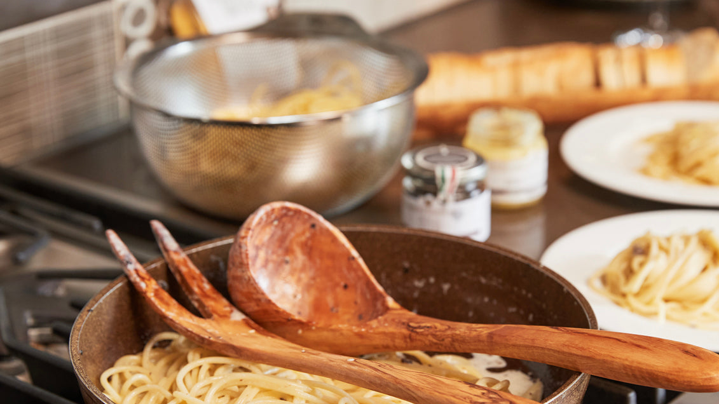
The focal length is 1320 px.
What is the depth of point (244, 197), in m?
0.912
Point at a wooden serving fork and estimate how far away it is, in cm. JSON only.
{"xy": [355, 371], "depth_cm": 65.6}
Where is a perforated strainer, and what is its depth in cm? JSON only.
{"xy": [278, 141], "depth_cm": 88.0}
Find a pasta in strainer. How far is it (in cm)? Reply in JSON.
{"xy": [304, 99], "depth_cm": 102.8}
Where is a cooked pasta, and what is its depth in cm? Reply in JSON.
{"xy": [283, 401], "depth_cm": 70.8}
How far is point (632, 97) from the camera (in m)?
1.133
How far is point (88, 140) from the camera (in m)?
1.107
